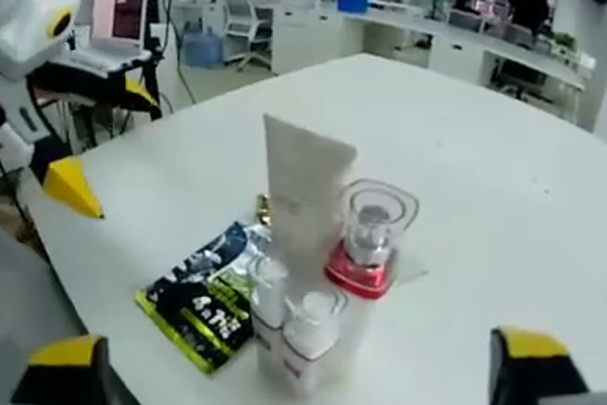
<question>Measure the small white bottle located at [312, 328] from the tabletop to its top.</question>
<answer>Roughly 11.6 centimeters.</answer>
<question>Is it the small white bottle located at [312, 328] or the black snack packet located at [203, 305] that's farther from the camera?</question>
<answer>The black snack packet.</answer>
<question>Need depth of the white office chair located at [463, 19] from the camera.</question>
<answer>Roughly 271.5 centimeters.</answer>
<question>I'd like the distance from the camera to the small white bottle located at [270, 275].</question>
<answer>Roughly 17.5 centimeters.</answer>
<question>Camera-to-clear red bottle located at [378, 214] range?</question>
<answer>Roughly 15.7 centimeters.</answer>
